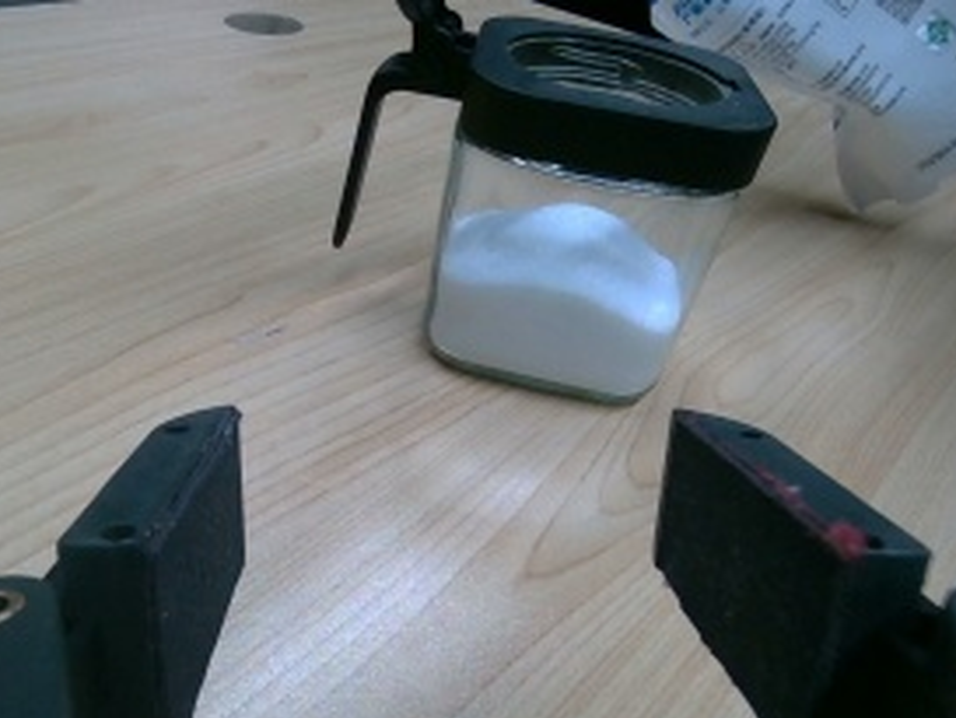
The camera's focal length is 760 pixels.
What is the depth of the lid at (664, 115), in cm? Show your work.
Actual span ≈ 6.7 cm
Edges: (474, 77), (770, 136)
Span in pixels = sqrt((770 - 474)^2 + (136 - 77)^2) = 302 px
Depth = focal length * actual span / span in pixels = 760 * 6.7 / 302 = 16.9 cm
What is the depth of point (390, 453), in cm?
19.6
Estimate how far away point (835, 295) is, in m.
0.287
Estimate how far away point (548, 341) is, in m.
0.209
